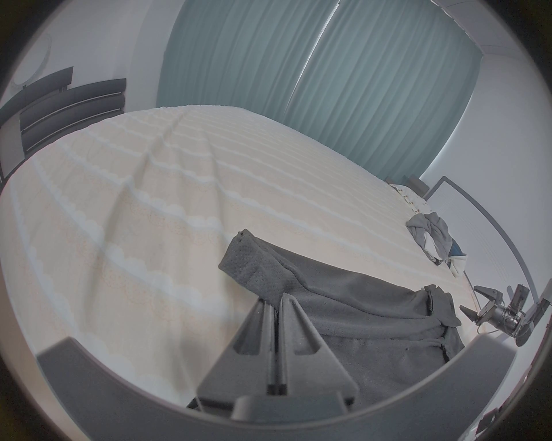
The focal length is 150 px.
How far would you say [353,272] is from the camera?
19.2 centimetres

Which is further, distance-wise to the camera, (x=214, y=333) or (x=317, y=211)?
(x=317, y=211)

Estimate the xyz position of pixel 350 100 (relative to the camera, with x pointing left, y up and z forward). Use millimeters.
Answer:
(-692, 1103, 1048)

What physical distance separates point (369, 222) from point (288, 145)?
1.414 feet

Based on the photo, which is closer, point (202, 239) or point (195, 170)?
point (202, 239)

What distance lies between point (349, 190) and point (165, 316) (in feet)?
1.711

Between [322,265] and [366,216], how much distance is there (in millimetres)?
285

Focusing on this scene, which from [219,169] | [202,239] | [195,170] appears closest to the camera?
[202,239]

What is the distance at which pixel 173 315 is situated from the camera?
0.088 m

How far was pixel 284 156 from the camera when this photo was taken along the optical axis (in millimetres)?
431

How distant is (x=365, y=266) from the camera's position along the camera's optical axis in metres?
0.221

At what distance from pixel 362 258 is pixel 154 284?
11.26 inches

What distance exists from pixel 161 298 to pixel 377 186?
1078mm

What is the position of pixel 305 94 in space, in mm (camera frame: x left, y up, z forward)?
(-283, 1160, 1102)

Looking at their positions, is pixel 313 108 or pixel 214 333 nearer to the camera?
pixel 214 333

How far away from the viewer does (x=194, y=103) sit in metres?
1.281

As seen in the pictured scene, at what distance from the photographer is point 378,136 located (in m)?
1.186

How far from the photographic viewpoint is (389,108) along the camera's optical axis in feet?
3.215

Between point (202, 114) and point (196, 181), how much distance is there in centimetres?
50.3

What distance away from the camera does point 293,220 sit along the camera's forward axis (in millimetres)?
229

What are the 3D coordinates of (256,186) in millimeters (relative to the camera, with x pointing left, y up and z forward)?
(33, 58, 253)

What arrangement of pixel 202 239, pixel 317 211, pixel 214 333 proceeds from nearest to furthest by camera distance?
pixel 214 333 → pixel 202 239 → pixel 317 211

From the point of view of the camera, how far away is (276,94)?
1.146m
